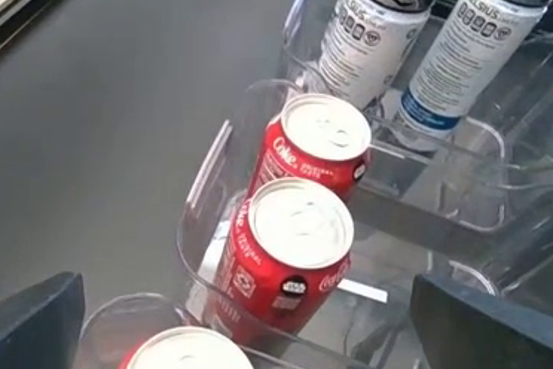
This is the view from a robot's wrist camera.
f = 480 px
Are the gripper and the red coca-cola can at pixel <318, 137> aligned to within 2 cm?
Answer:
No
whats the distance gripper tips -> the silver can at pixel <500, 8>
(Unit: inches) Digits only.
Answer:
14.0
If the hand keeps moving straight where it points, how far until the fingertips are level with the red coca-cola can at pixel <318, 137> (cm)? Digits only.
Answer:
18.1
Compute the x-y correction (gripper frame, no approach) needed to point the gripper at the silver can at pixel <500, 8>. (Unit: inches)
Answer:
right by 7.9 and up by 3.0
